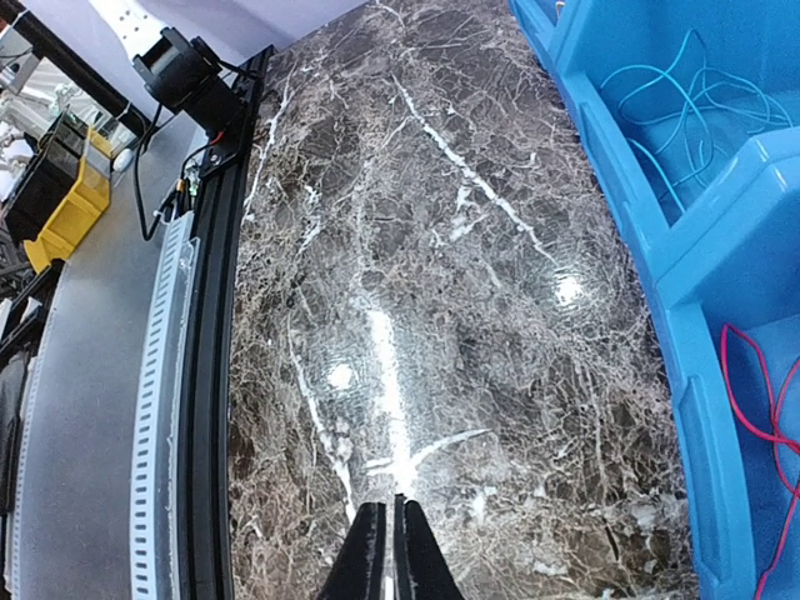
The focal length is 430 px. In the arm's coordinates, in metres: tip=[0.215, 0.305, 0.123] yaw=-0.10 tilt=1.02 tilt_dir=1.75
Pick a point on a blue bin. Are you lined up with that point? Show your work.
Blue bin: at (715, 253)
Going straight down, the gripper lands at: (491, 515)
Gap right in the picture ≈ 0.104 m
Gap up in the picture ≈ 0.067 m
Picture right, in the arm's axes = (cos(yaw), sin(yaw)) = (cos(-0.10), sin(-0.10)) = (0.995, -0.100)
Picture up, in the arm's axes = (-sin(yaw), cos(yaw)) = (0.100, 0.995)
Move = gap right × picture right + gap up × picture up = 0.104 × (0.995, -0.100) + 0.067 × (0.100, 0.995) = (0.110, 0.056) m
Target = tip + move = (0.215, 0.305) + (0.110, 0.056) = (0.325, 0.361) m
Distance to move = √(0.110² + 0.056²) = 0.123 m
Lined up (within 0.02 m)? 0.123 ≥ 0.02, so no
